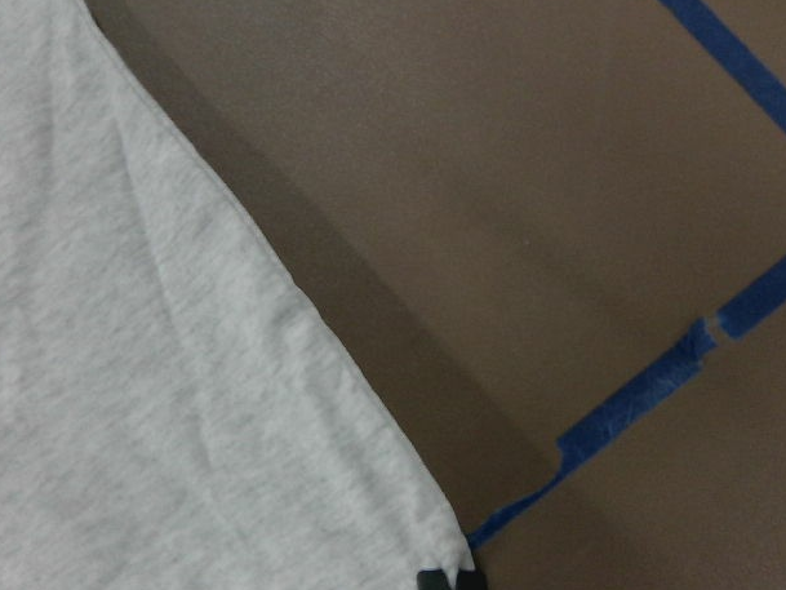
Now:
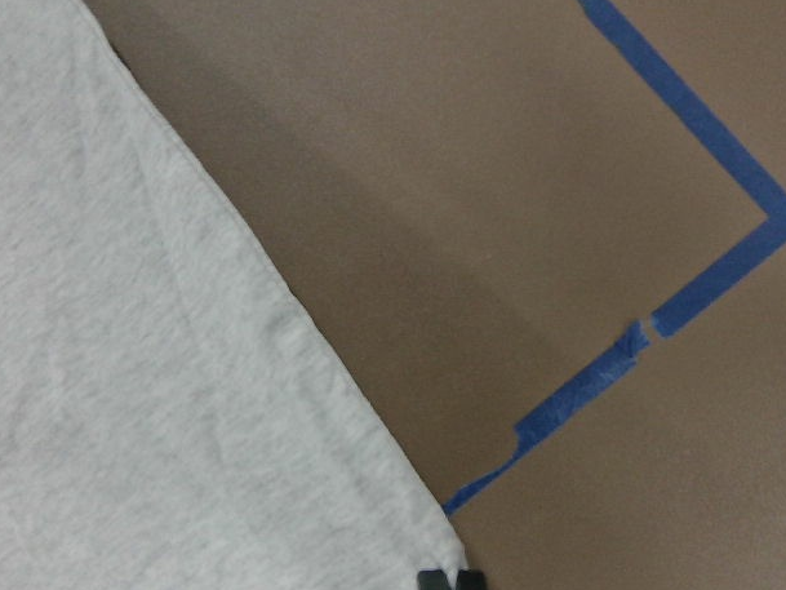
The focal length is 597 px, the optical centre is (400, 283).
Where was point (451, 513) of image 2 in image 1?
[481, 541]
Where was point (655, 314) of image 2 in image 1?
[721, 311]
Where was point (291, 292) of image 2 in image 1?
[296, 285]
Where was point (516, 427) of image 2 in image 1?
[560, 442]
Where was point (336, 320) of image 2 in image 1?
[348, 318]
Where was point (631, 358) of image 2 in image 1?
[695, 362]
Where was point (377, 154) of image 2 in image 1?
[397, 131]
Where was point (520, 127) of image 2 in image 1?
[559, 101]
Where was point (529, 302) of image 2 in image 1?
[572, 298]
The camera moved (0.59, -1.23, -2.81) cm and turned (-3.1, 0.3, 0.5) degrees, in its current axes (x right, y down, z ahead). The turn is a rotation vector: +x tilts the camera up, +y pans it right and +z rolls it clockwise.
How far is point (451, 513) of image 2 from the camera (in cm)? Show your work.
In image 1: (481, 541)
Lens distortion: small
With the camera's turn undone = (481, 541) rotated by (3.1, -0.3, -0.5) degrees = (478, 503)
Parallax in x = 478 - 451 = 27 px
Pixels from centre = 478 - 400 = 78 px
Depth = (focal length * move right - pixels from centre * move ahead) / parallax = (597 * 0.59 - 78 * (-2.81)) / 27 = (352.23 - (-219.18)) / 27 = 571.41 / 27 = 21.2 cm
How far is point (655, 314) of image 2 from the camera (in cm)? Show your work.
In image 1: (721, 311)
Lens distortion: small
With the camera's turn undone = (721, 311) rotated by (3.1, -0.3, -0.5) degrees = (717, 276)
Parallax in x = 717 - 655 = 62 px
Pixels from centre = 717 - 400 = 317 px
Depth = (focal length * move right - pixels from centre * move ahead) / parallax = (597 * 0.59 - 317 * (-2.81)) / 62 = (352.23 - (-890.77)) / 62 = 1243 / 62 = 20.0 cm
